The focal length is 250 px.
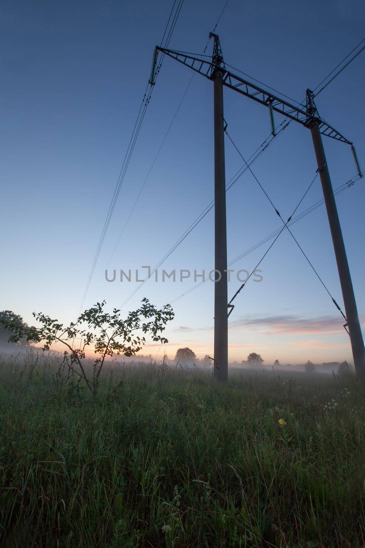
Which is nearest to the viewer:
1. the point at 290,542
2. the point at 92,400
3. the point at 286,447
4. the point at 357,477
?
the point at 290,542

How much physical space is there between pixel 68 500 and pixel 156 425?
4.40ft

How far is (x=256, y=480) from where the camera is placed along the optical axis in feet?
7.41

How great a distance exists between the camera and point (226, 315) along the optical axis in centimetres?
898

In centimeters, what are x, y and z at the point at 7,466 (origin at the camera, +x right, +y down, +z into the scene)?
(-157, 173, 222)

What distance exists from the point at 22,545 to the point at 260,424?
2.86m

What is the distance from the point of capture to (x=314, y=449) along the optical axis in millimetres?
3070

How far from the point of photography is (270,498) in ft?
6.75

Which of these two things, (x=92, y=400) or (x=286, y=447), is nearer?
(x=286, y=447)

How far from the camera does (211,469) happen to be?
2.39 meters

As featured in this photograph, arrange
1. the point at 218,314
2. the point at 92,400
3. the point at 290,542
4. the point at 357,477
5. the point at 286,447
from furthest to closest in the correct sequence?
the point at 218,314 → the point at 92,400 → the point at 286,447 → the point at 357,477 → the point at 290,542

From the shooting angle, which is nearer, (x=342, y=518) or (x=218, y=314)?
(x=342, y=518)

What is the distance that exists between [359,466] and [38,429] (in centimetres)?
350

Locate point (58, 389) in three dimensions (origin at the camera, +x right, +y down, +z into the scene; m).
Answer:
(-2.57, 2.39, 5.14)

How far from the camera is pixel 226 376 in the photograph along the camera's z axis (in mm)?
8430

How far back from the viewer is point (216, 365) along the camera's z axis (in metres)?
8.58

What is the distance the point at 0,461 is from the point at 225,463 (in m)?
2.16

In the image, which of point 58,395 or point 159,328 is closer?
point 58,395

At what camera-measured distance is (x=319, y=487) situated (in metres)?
2.17

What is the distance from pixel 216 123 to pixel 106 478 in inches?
489

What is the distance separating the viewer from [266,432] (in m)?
3.38

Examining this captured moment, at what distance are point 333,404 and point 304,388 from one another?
221 cm

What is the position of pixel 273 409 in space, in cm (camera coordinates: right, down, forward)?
(163, 241, 441)
